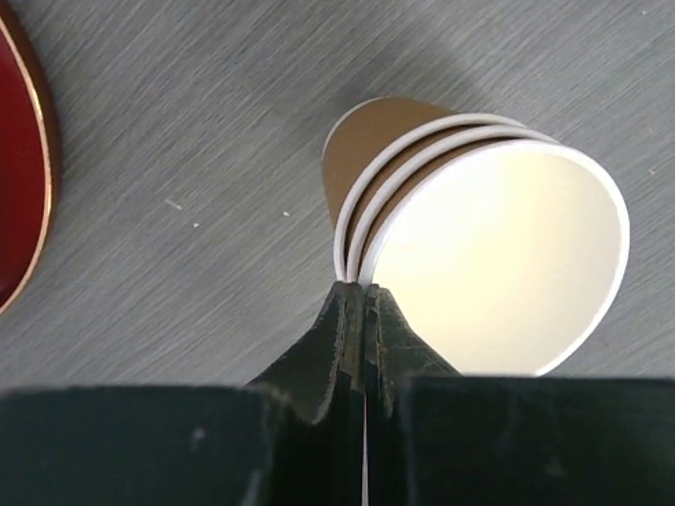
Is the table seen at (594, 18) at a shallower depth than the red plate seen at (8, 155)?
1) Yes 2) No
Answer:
1
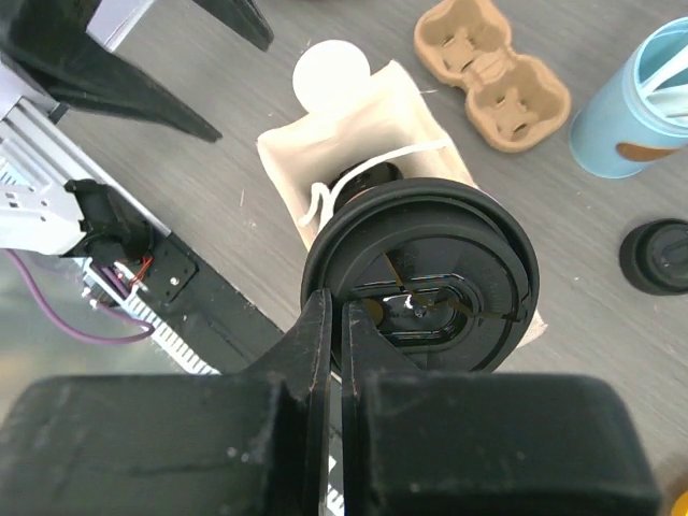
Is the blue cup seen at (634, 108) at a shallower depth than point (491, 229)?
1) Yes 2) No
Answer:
2
